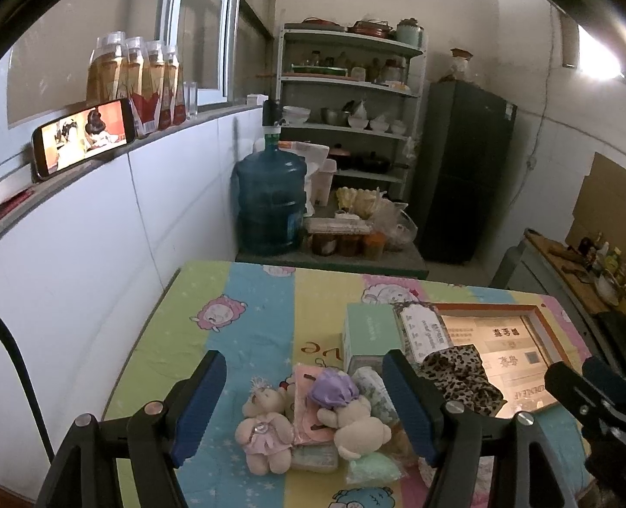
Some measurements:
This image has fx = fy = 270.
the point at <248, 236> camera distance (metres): 1.036
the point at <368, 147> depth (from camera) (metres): 1.982
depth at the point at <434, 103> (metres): 1.651
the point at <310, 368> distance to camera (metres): 0.280
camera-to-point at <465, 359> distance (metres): 0.254
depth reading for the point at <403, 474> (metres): 0.208
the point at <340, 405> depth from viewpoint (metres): 0.225
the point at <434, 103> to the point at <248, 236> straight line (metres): 1.737
